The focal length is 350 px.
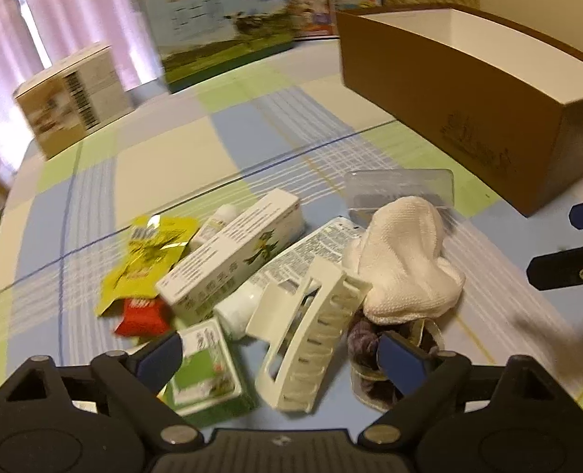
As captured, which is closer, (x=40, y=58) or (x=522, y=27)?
(x=522, y=27)

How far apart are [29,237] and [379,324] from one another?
410 mm

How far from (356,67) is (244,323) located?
37.4cm

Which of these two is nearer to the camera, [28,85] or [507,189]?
[507,189]

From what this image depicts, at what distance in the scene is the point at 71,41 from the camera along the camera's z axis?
1.044 metres

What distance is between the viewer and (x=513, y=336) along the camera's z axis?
0.195 m

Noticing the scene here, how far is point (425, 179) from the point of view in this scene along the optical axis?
9.31 inches

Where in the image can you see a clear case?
[398, 185]

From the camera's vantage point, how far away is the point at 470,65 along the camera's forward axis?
9.76 inches

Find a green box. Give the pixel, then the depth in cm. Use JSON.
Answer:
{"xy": [207, 373], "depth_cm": 17.9}

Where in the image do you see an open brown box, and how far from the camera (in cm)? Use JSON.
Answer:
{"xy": [477, 109], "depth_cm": 26.8}

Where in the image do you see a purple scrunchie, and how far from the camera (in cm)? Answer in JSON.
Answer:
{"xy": [365, 351], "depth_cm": 17.8}

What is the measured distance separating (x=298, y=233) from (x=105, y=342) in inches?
7.06

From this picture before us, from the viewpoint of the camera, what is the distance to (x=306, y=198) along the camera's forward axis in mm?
319

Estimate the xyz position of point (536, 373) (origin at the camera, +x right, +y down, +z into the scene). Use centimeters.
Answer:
(6.7, 3.6, 7.2)

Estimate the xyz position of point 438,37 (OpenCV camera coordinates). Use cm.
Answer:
(25.1, -34.0, 48.1)

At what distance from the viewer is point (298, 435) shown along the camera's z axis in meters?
0.059

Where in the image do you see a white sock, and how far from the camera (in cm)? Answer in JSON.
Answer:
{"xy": [402, 261], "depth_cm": 19.3}

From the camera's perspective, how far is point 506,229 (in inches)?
10.21

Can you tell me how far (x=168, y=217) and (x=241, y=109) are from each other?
0.753 ft

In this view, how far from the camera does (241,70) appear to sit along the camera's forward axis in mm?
576

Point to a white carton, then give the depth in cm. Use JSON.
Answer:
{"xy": [230, 258], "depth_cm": 23.2}
